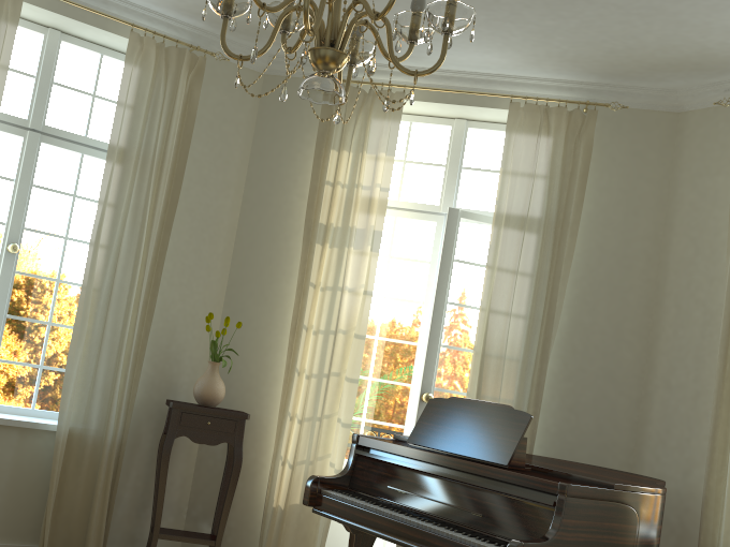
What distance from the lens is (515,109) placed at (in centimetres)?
630

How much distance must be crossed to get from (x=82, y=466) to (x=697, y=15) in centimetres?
437

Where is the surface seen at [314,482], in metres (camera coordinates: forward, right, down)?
(4.92, -0.27, 1.08)

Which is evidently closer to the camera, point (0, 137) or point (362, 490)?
point (362, 490)

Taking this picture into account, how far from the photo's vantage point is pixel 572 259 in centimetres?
612

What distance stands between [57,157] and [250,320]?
5.56 feet

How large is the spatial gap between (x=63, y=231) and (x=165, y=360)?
3.62 feet

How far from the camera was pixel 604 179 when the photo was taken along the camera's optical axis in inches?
249

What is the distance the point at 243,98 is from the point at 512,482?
3.62 meters

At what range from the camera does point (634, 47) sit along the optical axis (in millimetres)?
5655

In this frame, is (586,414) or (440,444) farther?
(586,414)

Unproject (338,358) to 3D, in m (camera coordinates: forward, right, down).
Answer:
(6.25, -0.17, 0.56)

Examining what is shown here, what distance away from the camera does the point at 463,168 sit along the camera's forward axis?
679cm

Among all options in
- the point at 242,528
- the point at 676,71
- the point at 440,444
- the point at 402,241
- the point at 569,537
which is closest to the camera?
the point at 569,537

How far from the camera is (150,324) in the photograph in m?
6.04

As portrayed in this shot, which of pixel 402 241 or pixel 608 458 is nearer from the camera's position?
pixel 608 458

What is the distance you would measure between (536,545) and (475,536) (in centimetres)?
39

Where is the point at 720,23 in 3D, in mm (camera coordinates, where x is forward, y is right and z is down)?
(5172, 1861, -1315)

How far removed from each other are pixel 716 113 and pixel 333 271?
2585mm

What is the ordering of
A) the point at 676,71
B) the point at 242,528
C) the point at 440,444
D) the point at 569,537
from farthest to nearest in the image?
1. the point at 242,528
2. the point at 676,71
3. the point at 440,444
4. the point at 569,537

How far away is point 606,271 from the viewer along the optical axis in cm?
624

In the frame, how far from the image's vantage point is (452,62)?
20.7ft

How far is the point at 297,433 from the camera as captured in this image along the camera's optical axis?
6139 mm
